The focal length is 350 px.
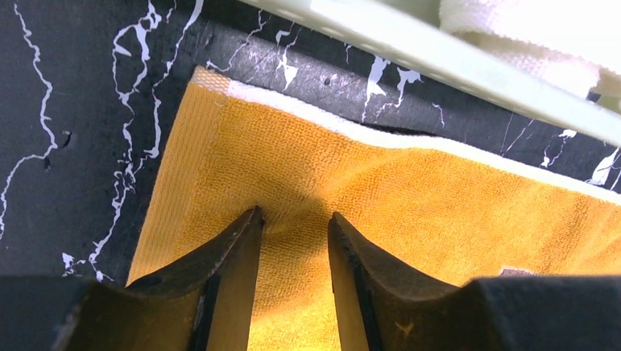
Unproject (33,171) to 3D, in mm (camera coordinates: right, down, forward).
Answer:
(-97, -2, 117)

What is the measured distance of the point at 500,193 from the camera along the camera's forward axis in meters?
0.182

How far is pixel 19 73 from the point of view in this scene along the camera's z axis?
106mm

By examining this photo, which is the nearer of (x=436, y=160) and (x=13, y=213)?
(x=13, y=213)

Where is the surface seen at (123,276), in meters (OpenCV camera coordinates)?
(-0.078, 0.042, 0.141)

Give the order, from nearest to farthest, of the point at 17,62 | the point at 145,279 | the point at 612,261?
the point at 145,279
the point at 17,62
the point at 612,261

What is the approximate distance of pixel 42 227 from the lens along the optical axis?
125mm

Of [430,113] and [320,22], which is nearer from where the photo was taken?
[320,22]

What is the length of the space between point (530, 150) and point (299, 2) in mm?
141

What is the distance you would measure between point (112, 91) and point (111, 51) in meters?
0.013

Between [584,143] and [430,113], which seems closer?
[430,113]

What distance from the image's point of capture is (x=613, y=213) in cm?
21.1

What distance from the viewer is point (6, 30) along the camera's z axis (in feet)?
0.333

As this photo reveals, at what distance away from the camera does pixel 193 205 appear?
0.136 m

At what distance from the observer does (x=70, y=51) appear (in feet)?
0.355

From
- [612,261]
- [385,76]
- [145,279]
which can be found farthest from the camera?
[612,261]

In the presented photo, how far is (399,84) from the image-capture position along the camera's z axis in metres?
0.147

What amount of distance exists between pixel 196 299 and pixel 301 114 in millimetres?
86

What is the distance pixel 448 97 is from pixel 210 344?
13.7 cm

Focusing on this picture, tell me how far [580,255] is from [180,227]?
0.232m

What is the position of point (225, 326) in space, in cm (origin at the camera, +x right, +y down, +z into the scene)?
(-2.1, 3.7, 8.5)

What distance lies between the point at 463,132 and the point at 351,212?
65mm

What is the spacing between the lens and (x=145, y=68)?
0.116 meters
